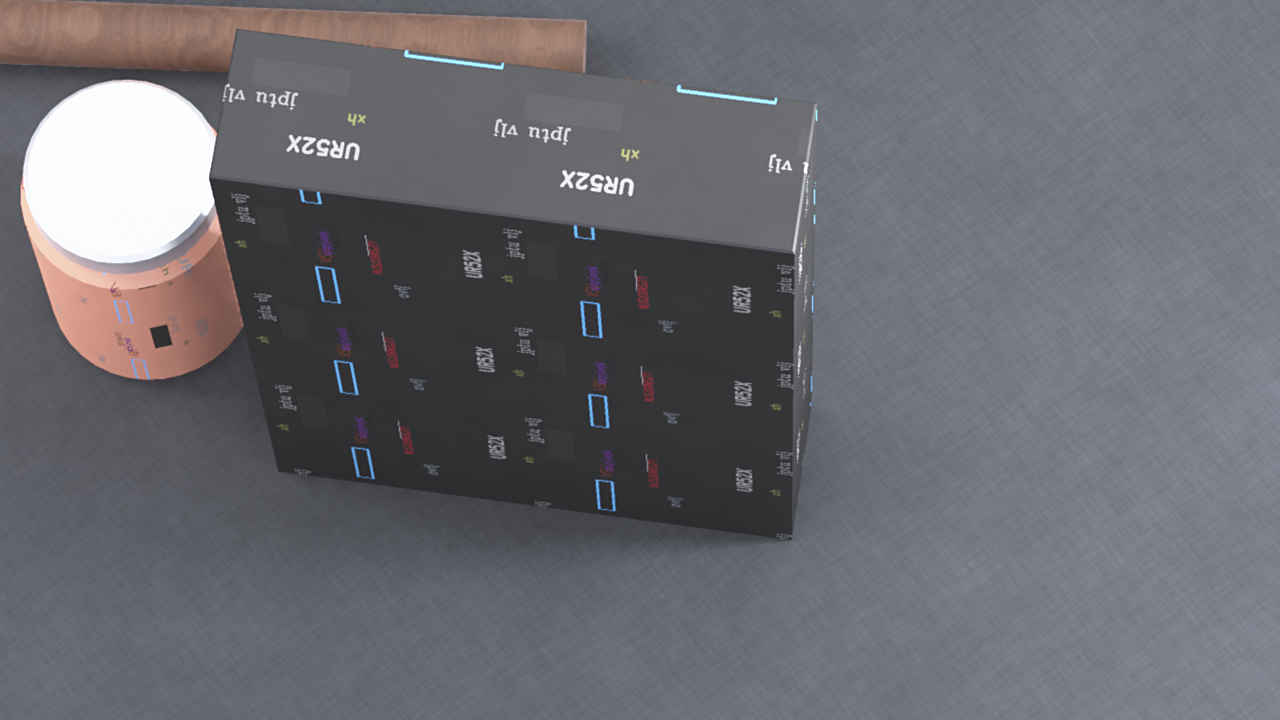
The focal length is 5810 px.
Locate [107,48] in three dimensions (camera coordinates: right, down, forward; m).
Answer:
(-0.202, -0.118, 2.201)

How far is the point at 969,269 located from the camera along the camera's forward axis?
2185mm

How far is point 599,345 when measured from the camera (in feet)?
6.512

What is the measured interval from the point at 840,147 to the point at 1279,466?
207 millimetres

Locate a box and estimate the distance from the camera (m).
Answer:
(523, 280), 1.937 m

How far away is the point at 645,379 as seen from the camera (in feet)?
6.593

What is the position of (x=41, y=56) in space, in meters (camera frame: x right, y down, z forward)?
(-0.227, -0.115, 2.205)

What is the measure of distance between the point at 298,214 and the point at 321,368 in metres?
0.146

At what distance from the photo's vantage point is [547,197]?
1886mm

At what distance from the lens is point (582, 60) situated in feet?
7.195

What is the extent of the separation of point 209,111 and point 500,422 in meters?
0.216

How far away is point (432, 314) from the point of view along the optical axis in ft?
6.498

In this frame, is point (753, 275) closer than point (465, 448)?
Yes

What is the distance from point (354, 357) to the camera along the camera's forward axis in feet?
6.668

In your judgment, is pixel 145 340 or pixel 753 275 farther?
pixel 145 340

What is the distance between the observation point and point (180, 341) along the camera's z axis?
2140mm

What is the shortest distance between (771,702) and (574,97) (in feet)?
1.045

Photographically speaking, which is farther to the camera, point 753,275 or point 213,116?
point 213,116
